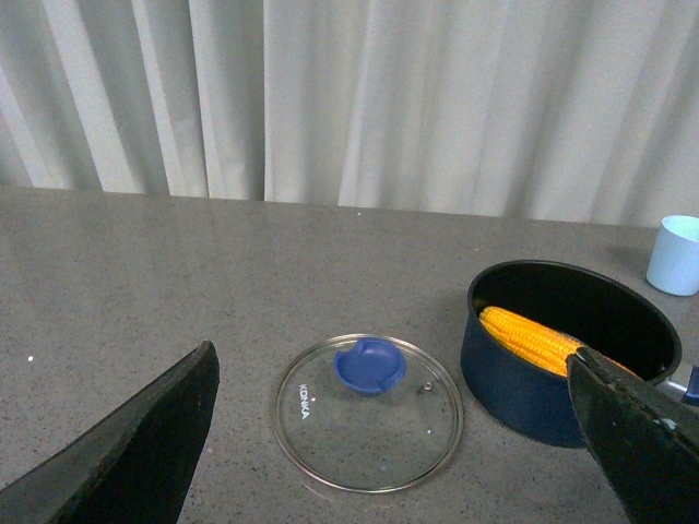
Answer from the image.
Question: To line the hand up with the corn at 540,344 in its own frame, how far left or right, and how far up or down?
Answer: Move the gripper 153 mm to the right and 170 mm down.

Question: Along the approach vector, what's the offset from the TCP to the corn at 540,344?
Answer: Estimated 208 mm.

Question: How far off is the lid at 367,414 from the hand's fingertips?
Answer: The lid at 367,414 is 299 mm away.

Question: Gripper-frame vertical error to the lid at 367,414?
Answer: For the arm to point straight at the lid at 367,414, its up/down shift in the tool frame is 232 mm down.

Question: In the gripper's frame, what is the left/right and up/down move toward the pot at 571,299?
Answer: In the gripper frame, pointing the fingers straight at the pot at 571,299 calls for a shift of 221 mm to the right and 182 mm down.

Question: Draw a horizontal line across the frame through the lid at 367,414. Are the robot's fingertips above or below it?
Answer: The robot's fingertips appear above the lid at 367,414 in the frame.

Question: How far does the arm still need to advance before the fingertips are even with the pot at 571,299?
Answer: Approximately 293 mm.

